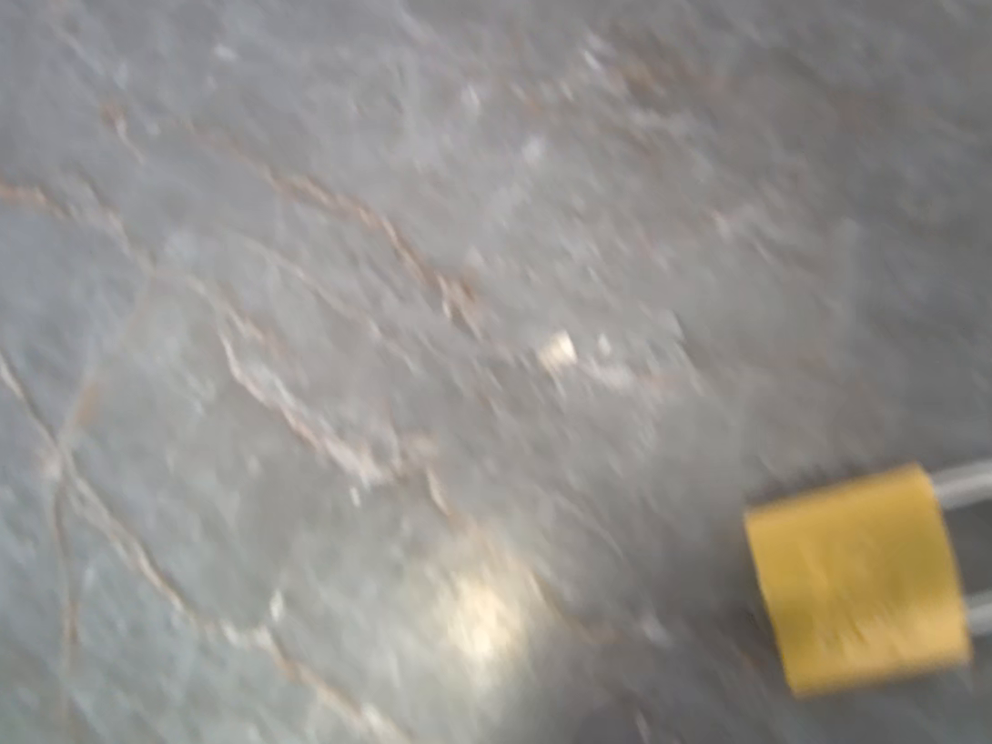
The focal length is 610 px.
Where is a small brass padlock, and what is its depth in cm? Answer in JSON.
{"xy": [870, 607], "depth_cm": 8.2}
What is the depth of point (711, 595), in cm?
9.6
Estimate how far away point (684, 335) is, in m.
0.093
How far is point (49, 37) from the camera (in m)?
0.107
